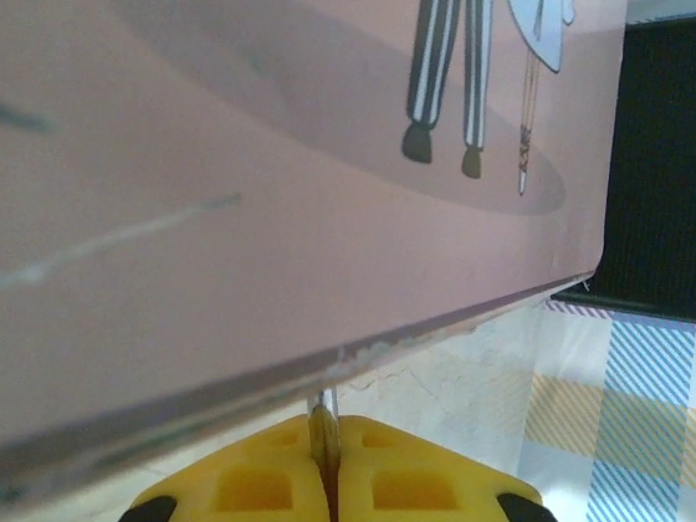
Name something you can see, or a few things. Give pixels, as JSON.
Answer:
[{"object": "shackle", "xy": [325, 413]}]

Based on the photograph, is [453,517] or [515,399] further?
[515,399]

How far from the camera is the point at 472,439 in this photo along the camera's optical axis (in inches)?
15.96

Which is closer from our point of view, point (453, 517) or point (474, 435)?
point (453, 517)

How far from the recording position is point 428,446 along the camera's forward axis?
74mm

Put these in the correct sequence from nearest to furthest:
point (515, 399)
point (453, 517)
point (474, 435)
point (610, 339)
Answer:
point (453, 517)
point (474, 435)
point (515, 399)
point (610, 339)

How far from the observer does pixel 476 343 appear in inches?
14.94

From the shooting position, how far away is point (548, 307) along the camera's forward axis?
68.2cm

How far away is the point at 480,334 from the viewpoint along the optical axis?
387 millimetres

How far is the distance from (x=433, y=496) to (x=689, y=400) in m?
0.66

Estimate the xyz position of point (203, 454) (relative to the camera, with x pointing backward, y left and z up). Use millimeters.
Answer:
(-145, 43, -58)

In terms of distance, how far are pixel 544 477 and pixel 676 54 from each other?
511 mm

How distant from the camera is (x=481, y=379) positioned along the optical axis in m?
0.41

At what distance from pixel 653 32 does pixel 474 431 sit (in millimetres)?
435

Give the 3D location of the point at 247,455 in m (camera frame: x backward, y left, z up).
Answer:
(-0.072, 0.015, -0.029)

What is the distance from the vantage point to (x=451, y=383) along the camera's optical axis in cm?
33.9

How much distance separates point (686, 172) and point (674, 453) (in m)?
0.33

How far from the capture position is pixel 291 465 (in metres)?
0.07
